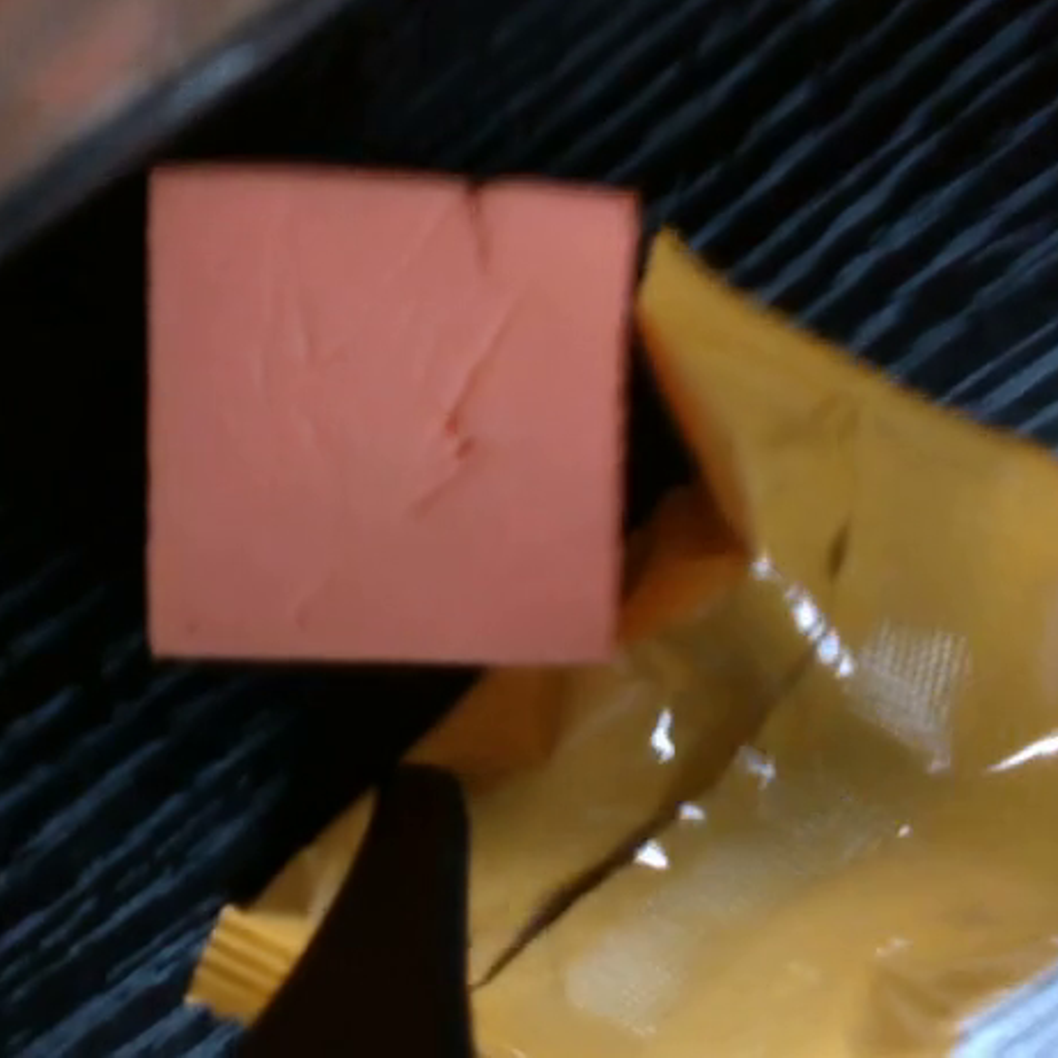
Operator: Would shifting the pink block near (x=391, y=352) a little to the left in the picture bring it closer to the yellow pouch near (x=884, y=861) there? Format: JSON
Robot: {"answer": "no"}
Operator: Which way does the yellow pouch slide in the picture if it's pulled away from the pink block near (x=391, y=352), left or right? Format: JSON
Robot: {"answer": "right"}
